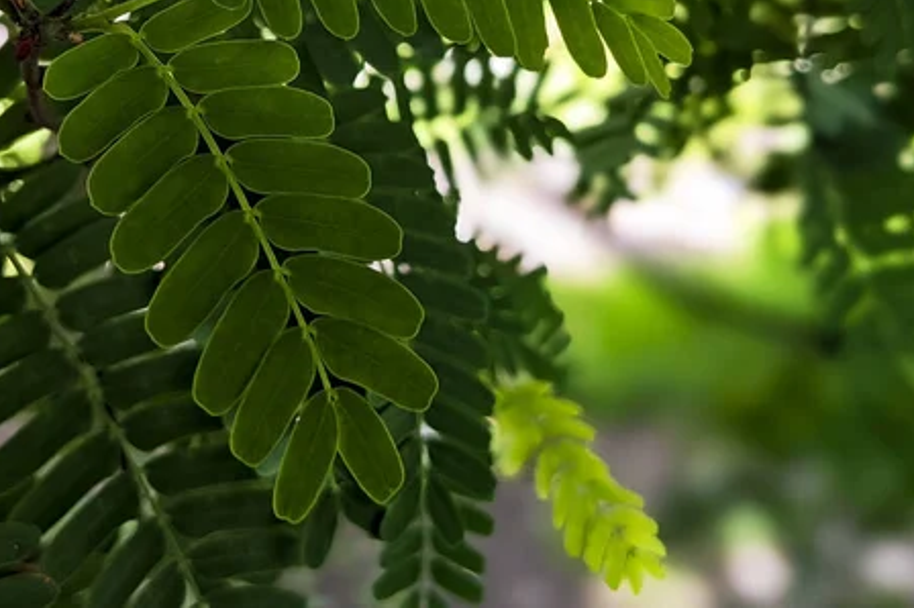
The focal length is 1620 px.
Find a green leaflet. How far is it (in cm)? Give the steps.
Pixel: (239, 341)
Endpoints: (205, 409), (274, 274)
Apparent size = sqrt((274 - 205)^2 + (409 - 274)^2) = 152 px
Physical size ≈ 1.6 cm
Depth = focal length * physical size / apparent size = 1620 * 1.6 / 152 = 17.1 cm
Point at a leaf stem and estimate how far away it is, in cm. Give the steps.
Pixel: (239, 196)
Endpoints: (125, 25), (329, 392)
Apparent size = sqrt((329 - 125)^2 + (392 - 25)^2) = 420 px
Physical size ≈ 4.5 cm
Depth = focal length * physical size / apparent size = 1620 * 4.5 / 420 = 17.4 cm
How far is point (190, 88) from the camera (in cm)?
17.6
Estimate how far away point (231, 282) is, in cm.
17.2
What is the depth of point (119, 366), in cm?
19.8
